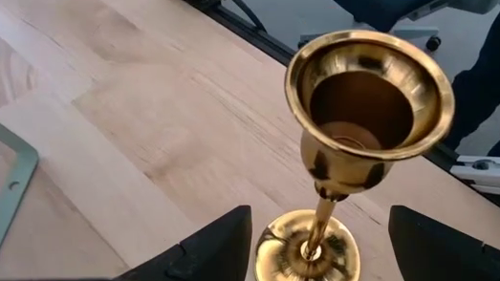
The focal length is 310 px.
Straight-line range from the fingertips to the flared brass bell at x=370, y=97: 5 centimeters.
